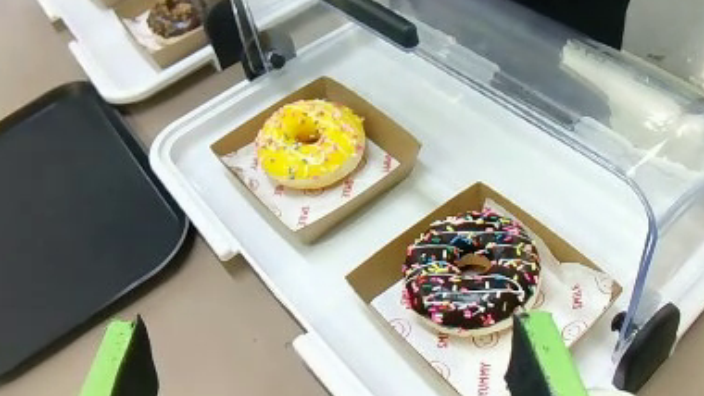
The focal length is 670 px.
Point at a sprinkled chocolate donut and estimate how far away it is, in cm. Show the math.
Pixel: (473, 267)
Opposite edges: (426, 317), (518, 225)
Apparent size = sqrt((518 - 426)**2 + (317 - 225)**2) = 130 px
Real size ~ 8.9 cm
Depth = focal length * real size / apparent size = 670 * 8.9 / 130 = 45.9 cm
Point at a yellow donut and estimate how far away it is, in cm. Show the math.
Pixel: (312, 141)
Opposite edges: (256, 144), (364, 144)
Apparent size = 364 - 256 = 108 px
Real size ~ 9.1 cm
Depth = focal length * real size / apparent size = 670 * 9.1 / 108 = 56.5 cm
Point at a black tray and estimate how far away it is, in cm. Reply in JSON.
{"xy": [45, 221], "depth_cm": 58.8}
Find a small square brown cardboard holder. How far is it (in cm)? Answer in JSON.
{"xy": [382, 128], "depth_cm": 57.2}
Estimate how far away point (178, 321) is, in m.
0.487
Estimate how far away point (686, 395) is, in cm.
37.7
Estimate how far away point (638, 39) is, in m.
1.978
